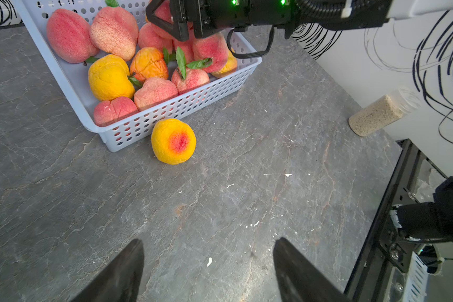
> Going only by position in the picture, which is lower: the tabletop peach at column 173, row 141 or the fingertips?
the fingertips
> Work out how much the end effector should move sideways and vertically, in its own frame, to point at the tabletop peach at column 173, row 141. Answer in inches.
2.0 to the left, 0.9 down
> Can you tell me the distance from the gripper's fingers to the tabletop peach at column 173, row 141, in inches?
7.0
